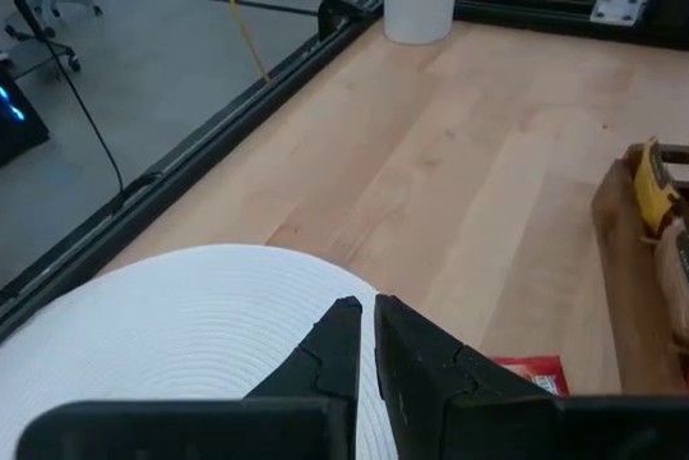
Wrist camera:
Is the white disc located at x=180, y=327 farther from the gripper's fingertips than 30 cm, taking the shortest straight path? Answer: no
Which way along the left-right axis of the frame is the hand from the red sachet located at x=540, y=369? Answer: left
